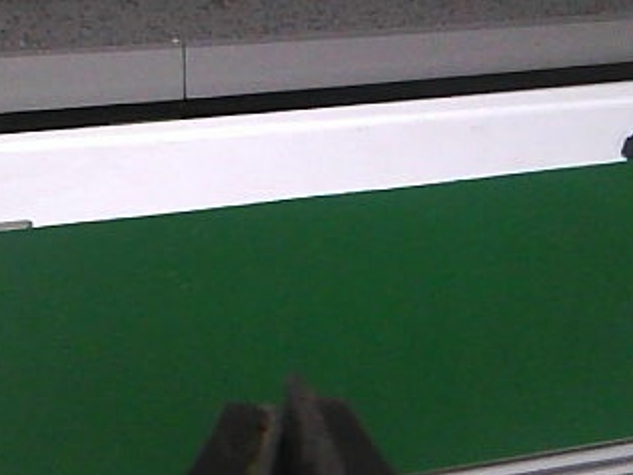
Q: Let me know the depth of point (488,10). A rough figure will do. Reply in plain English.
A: The camera is 60 cm from point (488,10).
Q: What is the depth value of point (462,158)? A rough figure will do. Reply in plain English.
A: Depth: 58 cm.
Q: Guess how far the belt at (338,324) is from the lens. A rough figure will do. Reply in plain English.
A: That's 39 cm.
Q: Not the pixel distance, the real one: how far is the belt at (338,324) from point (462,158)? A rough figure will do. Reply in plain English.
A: Around 22 cm, point to point.
